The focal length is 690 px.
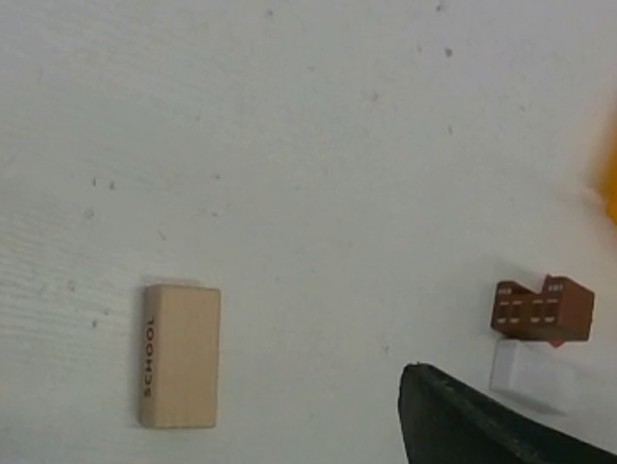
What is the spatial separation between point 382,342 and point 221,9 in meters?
0.184

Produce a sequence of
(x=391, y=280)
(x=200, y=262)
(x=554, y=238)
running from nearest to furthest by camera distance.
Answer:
(x=200, y=262), (x=391, y=280), (x=554, y=238)

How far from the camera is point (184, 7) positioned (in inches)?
12.68

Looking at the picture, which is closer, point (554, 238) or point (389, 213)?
point (389, 213)

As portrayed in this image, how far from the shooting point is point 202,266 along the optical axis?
30.7 cm

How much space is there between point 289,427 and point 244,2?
0.674 feet

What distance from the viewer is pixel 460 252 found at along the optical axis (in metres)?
0.412

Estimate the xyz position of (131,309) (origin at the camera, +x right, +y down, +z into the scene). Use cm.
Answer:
(-7.5, 3.2, 28.3)

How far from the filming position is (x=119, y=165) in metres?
0.289

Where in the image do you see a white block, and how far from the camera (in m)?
[531, 376], 0.418 m

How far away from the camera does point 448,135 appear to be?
1.379 feet

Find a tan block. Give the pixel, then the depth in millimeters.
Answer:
[181, 356], 279 millimeters

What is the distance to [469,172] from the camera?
42.7cm

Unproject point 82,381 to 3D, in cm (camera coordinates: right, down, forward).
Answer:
(-9.1, 6.0, 26.5)

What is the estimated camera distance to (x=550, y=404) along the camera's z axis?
428 mm

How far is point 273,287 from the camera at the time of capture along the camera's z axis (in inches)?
12.93

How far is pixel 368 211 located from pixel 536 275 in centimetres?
14.3

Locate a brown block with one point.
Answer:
[541, 309]

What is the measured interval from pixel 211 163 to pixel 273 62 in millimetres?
65

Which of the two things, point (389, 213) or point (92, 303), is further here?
point (389, 213)
